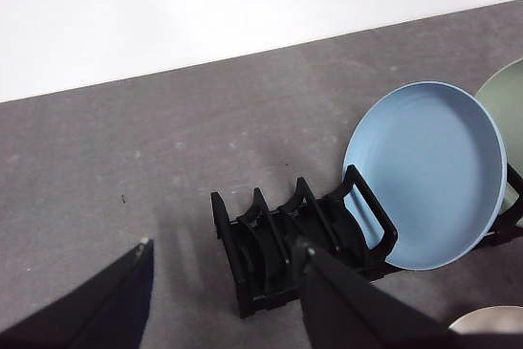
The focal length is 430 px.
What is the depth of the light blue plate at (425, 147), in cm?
47.9
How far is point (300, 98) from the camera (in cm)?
73.8
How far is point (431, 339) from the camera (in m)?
0.063
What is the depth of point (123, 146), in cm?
68.3
